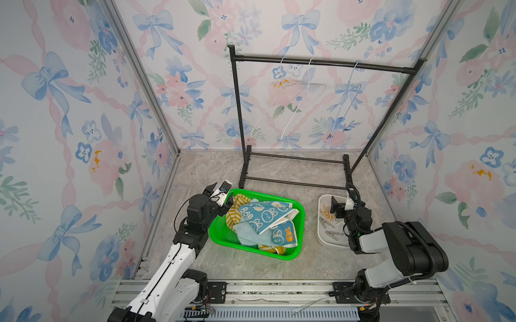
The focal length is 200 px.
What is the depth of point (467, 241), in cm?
66.6
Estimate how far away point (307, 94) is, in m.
0.997
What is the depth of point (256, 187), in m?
1.068
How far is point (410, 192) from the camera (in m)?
0.927
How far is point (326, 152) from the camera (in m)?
1.239
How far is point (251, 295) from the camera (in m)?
0.764
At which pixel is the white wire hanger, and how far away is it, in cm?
(293, 139), 121.8 cm
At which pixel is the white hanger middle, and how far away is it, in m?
(308, 89), 0.975 m
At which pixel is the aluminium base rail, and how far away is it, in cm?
(215, 300), 74.0 cm
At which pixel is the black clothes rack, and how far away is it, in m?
(243, 178), 1.084 m
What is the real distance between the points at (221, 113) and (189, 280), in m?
0.790
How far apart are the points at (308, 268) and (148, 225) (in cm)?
77.1
